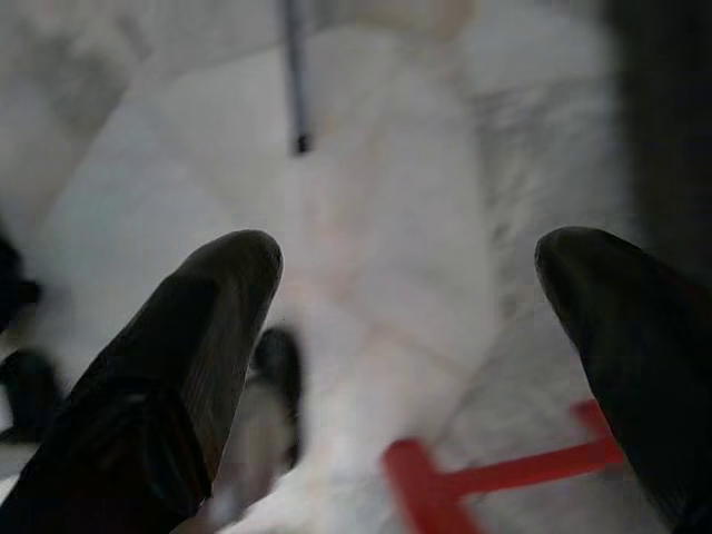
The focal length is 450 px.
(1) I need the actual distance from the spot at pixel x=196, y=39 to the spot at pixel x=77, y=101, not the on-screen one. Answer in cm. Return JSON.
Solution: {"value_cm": 18.9}
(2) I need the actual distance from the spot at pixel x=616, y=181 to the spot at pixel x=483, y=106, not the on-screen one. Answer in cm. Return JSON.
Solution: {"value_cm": 28.2}
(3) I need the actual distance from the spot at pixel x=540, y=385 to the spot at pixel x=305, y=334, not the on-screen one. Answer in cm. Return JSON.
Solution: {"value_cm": 35.3}
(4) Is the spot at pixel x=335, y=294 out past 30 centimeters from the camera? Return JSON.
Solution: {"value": true}
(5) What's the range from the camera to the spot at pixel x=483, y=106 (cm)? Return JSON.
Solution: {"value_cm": 69.4}
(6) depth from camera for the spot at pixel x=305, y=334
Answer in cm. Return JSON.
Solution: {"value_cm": 64.6}
